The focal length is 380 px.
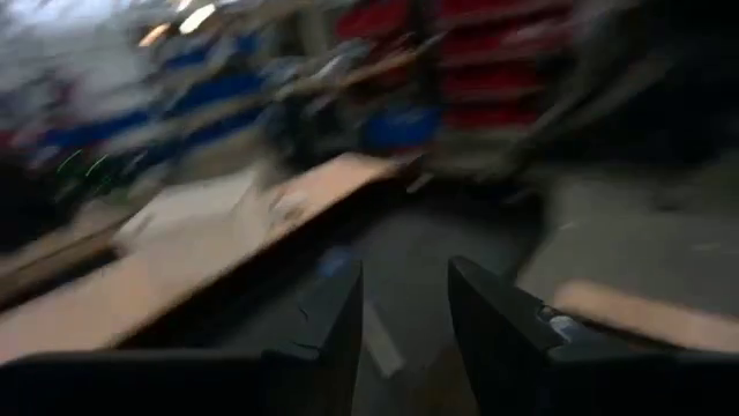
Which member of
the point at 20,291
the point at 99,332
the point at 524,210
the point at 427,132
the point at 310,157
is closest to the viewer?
the point at 524,210

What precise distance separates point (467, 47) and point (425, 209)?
326.9cm

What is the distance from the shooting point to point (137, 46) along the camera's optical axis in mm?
4232

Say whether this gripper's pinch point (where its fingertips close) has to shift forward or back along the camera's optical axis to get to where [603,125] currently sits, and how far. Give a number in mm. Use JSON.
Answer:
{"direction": "forward", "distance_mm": 62}

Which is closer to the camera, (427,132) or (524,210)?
(524,210)

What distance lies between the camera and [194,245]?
3.566 feet

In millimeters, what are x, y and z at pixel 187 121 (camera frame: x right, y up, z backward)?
(-2275, 1104, -4586)

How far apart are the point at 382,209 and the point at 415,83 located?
3.516m

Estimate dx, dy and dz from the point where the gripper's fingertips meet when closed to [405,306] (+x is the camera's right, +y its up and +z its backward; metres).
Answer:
(0.018, -0.060, -0.199)

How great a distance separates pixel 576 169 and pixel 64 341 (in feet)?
4.337

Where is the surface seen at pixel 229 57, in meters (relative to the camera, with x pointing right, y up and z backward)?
(-1.849, 1.997, -4.812)

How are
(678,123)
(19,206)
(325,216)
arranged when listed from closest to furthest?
(678,123), (325,216), (19,206)

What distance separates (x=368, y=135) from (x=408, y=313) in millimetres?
3327

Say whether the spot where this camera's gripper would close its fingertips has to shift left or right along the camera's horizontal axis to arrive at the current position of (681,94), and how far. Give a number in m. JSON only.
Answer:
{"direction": "right", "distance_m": 0.124}

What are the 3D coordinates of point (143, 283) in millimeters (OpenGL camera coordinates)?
(-747, -237, -1213)

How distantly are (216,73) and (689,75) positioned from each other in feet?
17.493

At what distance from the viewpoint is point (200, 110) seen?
15.363ft

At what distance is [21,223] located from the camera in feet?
5.823

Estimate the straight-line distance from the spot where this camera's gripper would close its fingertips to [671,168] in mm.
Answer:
148

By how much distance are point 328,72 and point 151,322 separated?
134.74 inches

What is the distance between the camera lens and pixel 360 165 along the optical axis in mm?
1766

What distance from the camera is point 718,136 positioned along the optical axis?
0.160 meters

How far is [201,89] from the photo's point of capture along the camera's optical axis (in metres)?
4.665

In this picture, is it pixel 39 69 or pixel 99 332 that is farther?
pixel 39 69

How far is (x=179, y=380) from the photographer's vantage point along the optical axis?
0.115 ft

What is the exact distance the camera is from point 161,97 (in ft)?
14.397

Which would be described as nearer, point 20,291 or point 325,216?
point 325,216
